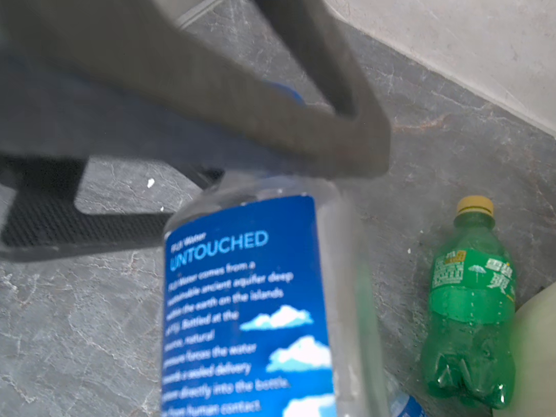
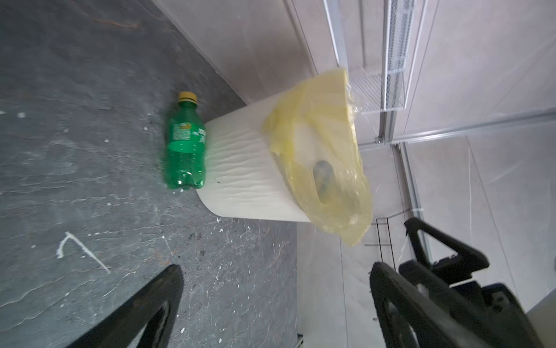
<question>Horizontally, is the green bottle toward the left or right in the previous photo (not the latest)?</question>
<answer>right</answer>
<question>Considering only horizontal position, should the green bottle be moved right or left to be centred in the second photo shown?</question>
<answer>right</answer>
